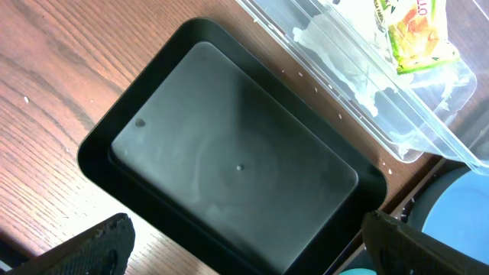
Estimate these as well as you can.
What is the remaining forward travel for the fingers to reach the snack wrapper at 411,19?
That'd be 0.191 meters.
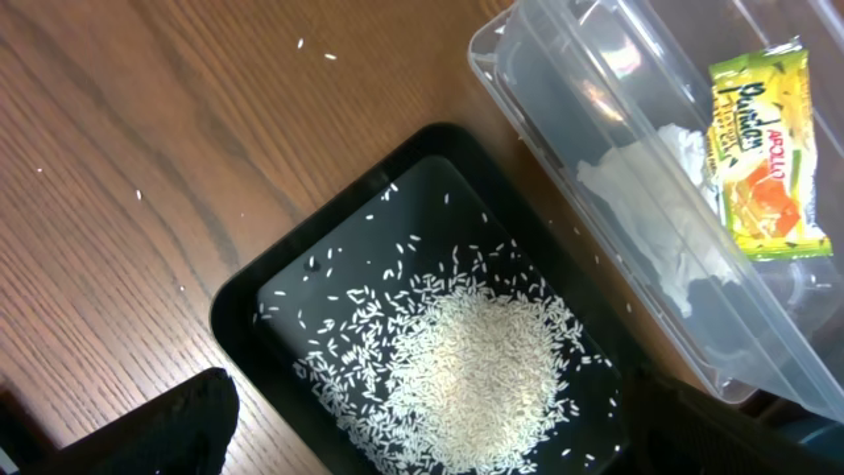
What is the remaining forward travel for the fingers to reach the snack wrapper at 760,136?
That'd be 0.192 meters.
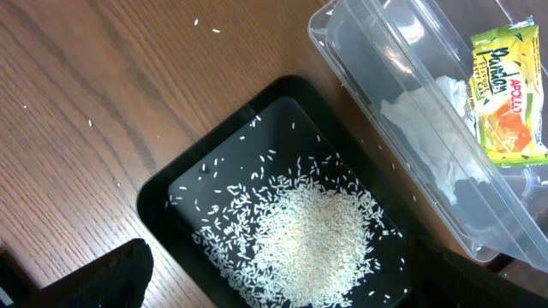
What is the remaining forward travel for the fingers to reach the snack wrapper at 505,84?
That'd be 0.187 meters.
